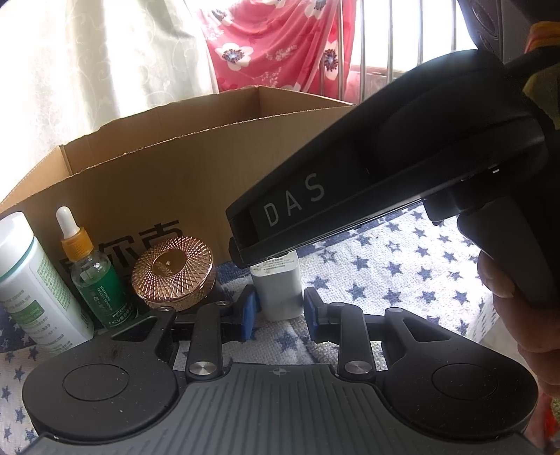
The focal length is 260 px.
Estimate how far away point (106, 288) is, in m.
0.137
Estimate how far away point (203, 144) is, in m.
0.116
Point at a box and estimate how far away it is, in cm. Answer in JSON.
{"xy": [174, 182], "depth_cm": 12.7}
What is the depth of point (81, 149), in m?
0.246
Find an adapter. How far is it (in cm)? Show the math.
Position in the image: (280, 292)
Edge pixels: (258, 295), (301, 282)
Apparent span = √((301 − 258)² + (295 − 282)²) = 45 px
Real span ≈ 2.3 cm
Depth = focal length × real span ÷ apparent span = 260 × 2.3 ÷ 45 = 13.3 cm
